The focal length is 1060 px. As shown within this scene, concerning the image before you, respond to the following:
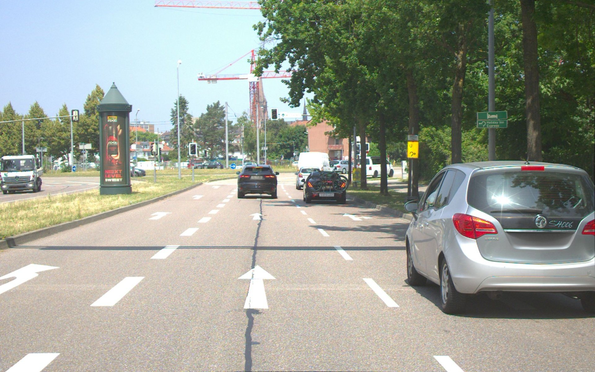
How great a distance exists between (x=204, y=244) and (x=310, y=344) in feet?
37.5

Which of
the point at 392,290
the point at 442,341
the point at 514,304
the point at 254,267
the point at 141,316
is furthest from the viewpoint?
the point at 254,267

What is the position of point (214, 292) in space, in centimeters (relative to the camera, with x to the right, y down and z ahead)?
(-96, 130, 1265)

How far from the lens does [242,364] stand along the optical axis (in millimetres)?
8149

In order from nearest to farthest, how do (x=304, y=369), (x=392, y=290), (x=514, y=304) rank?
(x=304, y=369)
(x=514, y=304)
(x=392, y=290)

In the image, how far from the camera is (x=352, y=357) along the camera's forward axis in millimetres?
8516

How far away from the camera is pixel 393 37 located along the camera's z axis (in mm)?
38244

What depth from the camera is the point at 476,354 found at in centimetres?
867

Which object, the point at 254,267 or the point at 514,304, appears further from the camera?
the point at 254,267

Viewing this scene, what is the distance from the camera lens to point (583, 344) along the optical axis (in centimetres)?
926

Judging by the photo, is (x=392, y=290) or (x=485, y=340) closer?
(x=485, y=340)

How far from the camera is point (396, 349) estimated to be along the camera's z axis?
8.94 m

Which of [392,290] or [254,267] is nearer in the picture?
[392,290]

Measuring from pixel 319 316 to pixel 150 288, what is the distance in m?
3.07

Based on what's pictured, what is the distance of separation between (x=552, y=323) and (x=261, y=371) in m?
3.79

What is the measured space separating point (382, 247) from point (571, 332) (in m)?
10.1

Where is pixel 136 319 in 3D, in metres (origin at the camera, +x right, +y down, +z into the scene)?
(-1.56, 1.34, 10.46)

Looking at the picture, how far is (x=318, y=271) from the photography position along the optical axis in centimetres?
1538

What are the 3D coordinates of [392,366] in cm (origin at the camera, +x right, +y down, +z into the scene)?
(75, 141, 817)

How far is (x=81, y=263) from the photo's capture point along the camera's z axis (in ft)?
54.0

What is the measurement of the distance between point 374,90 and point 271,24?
10.1 meters

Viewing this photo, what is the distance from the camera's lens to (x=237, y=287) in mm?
13276

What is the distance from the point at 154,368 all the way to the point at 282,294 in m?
4.63
